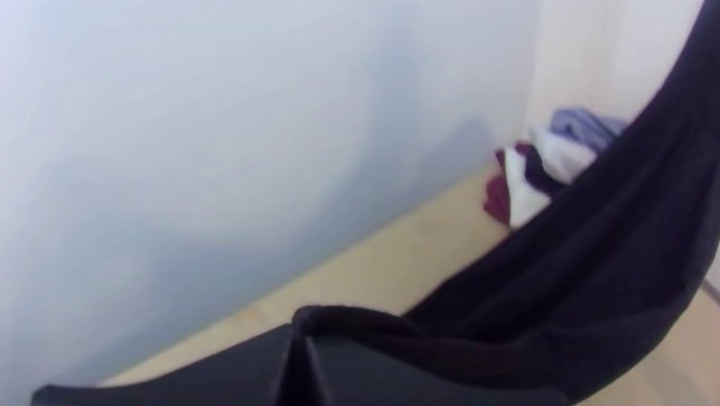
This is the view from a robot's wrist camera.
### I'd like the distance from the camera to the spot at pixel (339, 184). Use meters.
0.686 m.

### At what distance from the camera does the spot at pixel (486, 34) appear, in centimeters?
75.1 cm.

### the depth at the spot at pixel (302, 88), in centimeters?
53.9 cm.

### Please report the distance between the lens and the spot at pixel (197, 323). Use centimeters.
62.2 cm.

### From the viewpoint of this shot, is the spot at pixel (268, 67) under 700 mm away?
Yes.

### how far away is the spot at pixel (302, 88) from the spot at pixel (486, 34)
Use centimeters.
46.3 cm.

